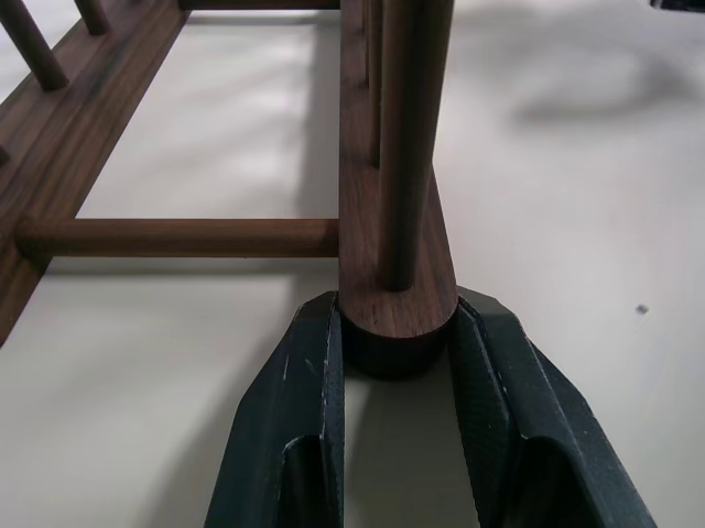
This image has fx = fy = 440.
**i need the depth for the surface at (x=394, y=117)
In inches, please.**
2.4 inches

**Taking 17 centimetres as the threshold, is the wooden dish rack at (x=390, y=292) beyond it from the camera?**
nope

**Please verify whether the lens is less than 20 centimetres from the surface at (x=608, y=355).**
yep

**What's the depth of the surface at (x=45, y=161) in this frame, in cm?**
12.3 centimetres

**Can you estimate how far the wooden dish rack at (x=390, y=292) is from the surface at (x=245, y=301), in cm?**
4.3 centimetres

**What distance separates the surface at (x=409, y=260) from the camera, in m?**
0.081 metres

